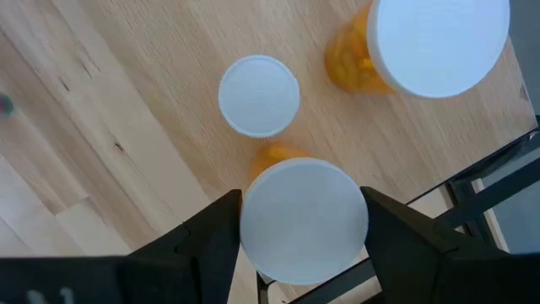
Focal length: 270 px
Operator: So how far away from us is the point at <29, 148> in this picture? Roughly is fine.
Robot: 27 centimeters
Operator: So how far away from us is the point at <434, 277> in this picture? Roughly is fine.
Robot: 6 centimeters
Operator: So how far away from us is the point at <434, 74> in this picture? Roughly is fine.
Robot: 9 centimeters
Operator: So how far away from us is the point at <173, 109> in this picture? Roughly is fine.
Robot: 14 centimeters
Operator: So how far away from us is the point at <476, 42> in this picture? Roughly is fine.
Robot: 9 centimeters
